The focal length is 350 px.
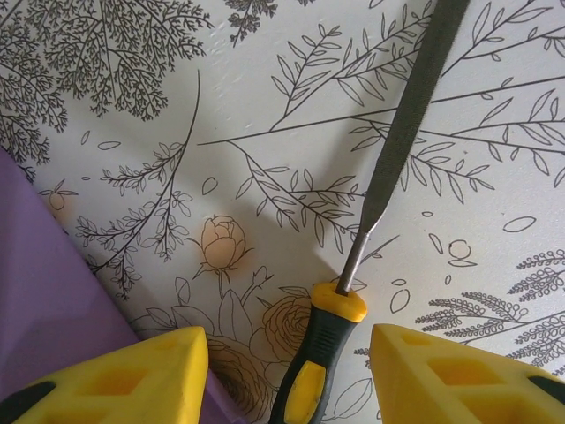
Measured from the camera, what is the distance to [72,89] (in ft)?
0.381

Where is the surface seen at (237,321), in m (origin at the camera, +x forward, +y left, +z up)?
(0.122, 0.017, -0.039)

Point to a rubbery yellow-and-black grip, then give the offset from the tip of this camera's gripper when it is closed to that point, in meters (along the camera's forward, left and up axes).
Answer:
(322, 344), offset (0.013, -0.010, -0.006)

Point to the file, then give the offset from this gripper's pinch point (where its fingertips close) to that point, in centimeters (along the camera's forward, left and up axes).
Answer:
(402, 132), offset (0.2, -3.1, 5.7)

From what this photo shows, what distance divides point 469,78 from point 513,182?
0.030 metres

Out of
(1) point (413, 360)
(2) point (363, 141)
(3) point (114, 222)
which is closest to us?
(1) point (413, 360)

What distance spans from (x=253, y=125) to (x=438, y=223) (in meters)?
0.061

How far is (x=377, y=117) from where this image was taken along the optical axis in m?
0.096

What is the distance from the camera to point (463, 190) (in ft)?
0.312

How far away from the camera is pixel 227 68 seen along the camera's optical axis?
4.04 inches

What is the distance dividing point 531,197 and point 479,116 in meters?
0.026

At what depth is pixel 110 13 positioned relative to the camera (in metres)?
0.107

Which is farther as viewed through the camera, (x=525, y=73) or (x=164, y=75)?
(x=164, y=75)

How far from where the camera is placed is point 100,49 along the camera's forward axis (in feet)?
0.363

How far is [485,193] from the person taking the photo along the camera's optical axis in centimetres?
9.4

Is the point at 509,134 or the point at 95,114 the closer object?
the point at 509,134

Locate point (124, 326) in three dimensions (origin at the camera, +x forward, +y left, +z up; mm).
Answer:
(127, 60, -43)

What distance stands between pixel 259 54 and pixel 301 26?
0.046ft

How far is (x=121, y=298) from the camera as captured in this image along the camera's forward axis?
13.2 centimetres
